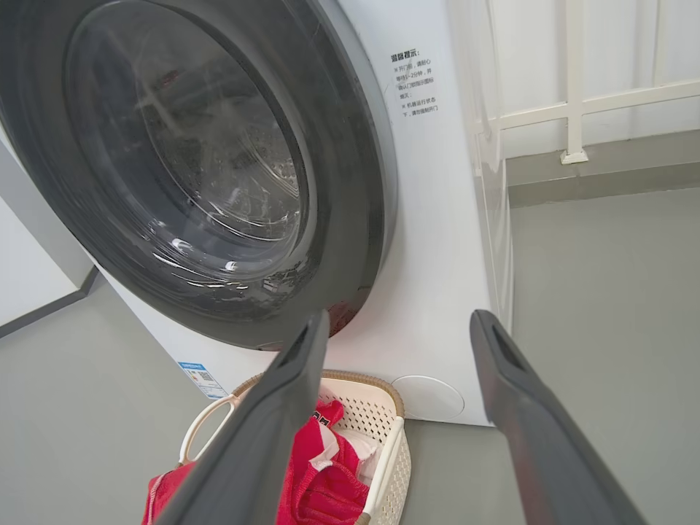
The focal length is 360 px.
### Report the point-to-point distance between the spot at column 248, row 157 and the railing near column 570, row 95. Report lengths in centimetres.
around 107.5 cm

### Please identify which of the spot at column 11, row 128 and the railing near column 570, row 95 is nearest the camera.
the spot at column 11, row 128

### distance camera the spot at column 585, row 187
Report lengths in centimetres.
around 101.7 cm

